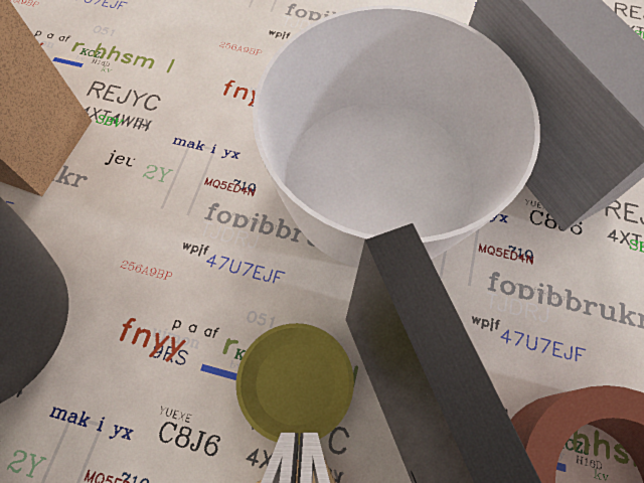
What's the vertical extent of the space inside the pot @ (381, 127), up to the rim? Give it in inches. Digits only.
3
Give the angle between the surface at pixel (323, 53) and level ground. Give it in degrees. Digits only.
81
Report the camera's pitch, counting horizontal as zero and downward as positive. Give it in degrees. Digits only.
67
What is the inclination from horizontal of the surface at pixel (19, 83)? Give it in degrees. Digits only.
90
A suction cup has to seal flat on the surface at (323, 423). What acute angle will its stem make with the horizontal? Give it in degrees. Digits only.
43
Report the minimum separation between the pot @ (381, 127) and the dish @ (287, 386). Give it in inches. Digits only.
2
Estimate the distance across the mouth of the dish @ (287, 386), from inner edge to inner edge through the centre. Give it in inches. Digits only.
3
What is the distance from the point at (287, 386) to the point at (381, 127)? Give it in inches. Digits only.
8
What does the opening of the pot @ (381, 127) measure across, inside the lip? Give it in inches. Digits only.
7
